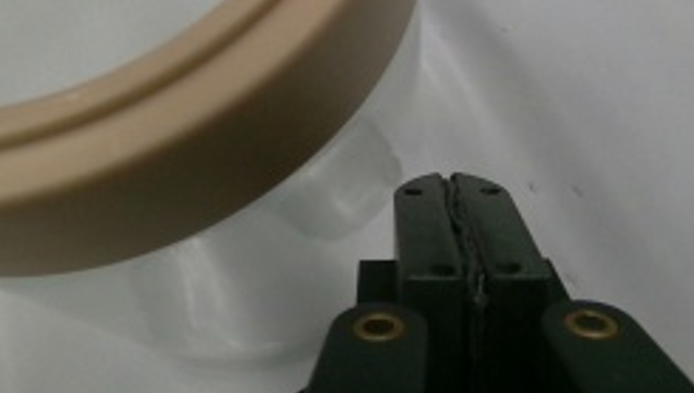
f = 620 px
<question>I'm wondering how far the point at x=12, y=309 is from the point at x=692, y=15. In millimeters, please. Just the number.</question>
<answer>182</answer>
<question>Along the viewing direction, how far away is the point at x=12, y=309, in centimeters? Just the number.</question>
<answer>14.7</answer>
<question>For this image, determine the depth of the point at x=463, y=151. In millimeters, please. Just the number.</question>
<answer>147</answer>
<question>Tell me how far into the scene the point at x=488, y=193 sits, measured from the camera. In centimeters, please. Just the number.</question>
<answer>9.7</answer>
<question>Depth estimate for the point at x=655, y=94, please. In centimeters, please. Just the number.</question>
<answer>14.6</answer>
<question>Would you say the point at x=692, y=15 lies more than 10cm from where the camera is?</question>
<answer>yes</answer>
